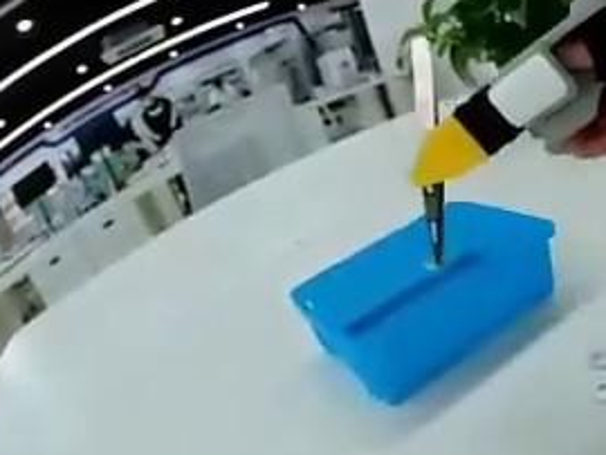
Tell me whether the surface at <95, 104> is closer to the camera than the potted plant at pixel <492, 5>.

No.

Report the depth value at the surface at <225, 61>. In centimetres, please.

501.8cm.

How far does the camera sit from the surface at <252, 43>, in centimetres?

496.9cm.

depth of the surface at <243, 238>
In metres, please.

0.757m.

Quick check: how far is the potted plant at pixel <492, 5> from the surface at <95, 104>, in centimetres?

521.7cm.

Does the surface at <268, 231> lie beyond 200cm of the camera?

No.

